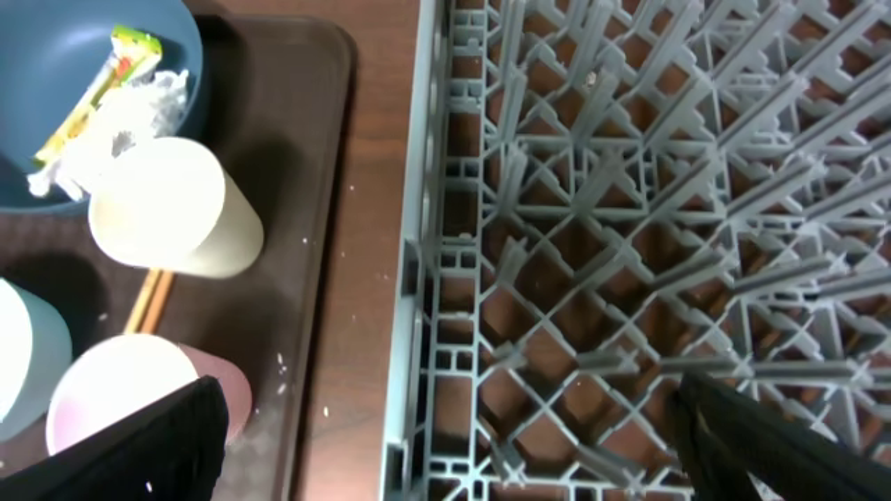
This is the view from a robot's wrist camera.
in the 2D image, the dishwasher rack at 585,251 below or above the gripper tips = above
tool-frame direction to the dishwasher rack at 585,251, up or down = down
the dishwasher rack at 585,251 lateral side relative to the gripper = right
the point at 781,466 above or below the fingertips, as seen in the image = below
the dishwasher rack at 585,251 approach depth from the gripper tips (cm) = 21.8
